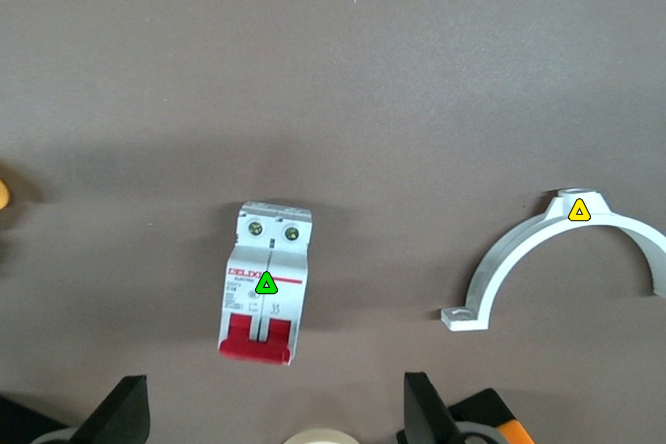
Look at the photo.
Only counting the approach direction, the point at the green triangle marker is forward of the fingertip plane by 0.036 m.
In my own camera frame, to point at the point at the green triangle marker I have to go up.
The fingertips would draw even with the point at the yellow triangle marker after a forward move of 0.081 m.
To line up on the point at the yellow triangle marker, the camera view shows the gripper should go up.
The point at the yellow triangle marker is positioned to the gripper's right.
